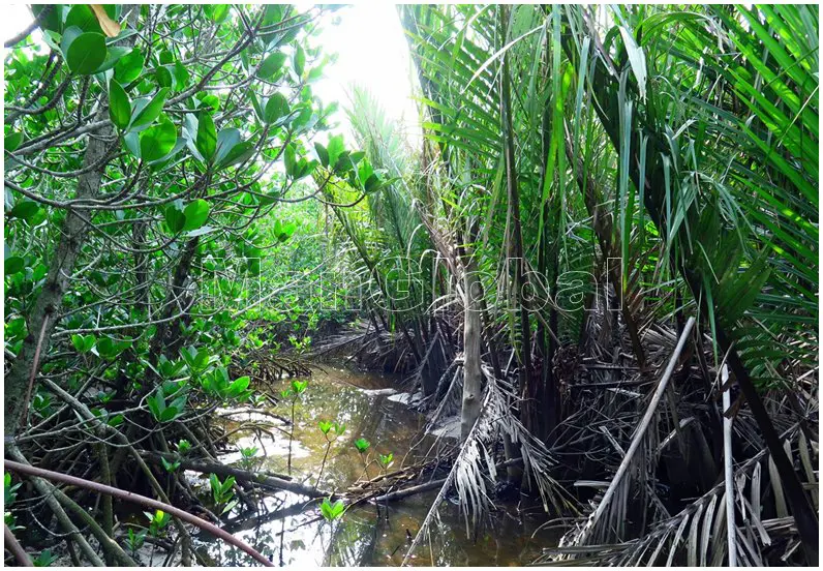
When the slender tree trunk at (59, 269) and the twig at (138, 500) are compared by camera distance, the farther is the slender tree trunk.
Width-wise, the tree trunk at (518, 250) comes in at 0.07 meters.
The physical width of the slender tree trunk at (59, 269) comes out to 0.08 meters.
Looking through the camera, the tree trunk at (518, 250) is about 3.93 meters away.
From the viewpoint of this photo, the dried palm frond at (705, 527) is 3.15 meters away.
